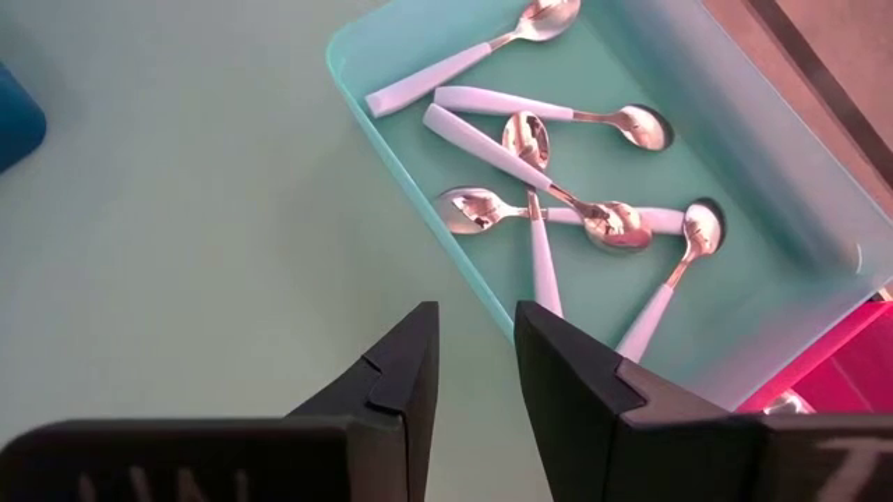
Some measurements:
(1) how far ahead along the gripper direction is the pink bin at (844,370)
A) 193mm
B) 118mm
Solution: B
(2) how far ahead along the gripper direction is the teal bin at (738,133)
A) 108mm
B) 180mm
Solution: B
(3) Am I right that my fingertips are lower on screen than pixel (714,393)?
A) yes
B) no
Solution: B
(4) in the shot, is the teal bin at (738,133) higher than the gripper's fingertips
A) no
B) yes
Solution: B
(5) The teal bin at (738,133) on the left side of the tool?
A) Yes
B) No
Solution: B
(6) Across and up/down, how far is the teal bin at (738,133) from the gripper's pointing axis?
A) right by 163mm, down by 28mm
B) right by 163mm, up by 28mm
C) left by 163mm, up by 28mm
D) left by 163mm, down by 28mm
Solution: B
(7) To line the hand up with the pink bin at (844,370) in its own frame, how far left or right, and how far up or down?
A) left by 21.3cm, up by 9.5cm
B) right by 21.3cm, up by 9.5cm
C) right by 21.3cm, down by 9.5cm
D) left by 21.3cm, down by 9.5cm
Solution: C
